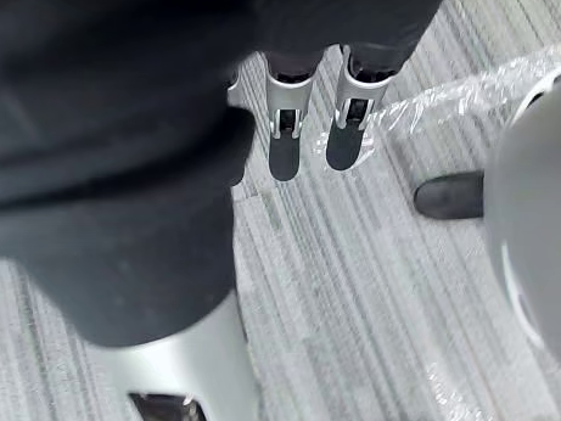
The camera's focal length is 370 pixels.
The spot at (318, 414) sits 54.2 cm from the camera.
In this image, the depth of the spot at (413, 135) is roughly 60.0 cm.
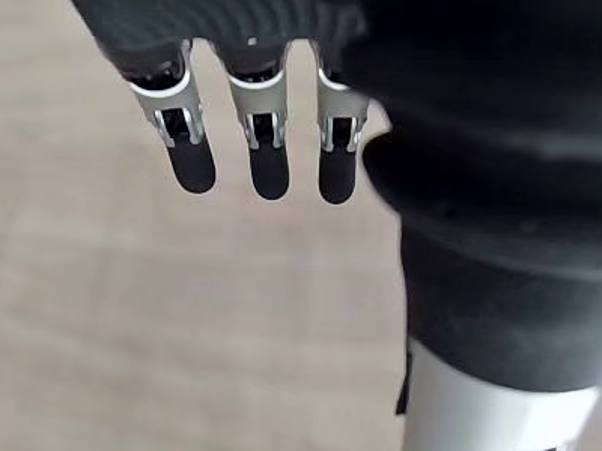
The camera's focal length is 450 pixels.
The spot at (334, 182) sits 18.4 cm from the camera.
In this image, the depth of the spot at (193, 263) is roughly 40.5 cm.
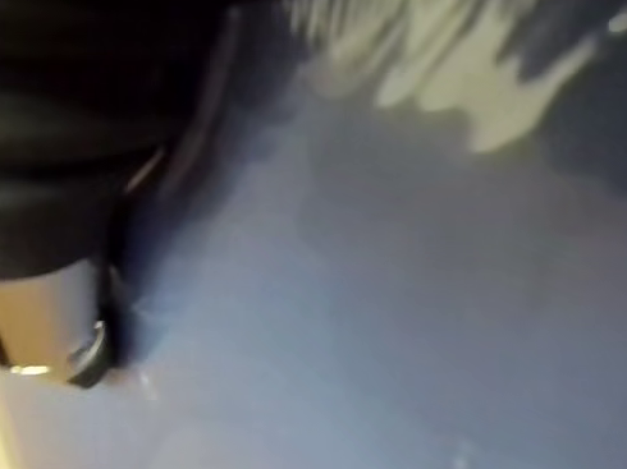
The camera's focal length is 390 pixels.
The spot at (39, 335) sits 12.5 cm from the camera.
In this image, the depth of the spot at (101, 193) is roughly 9.9 cm.
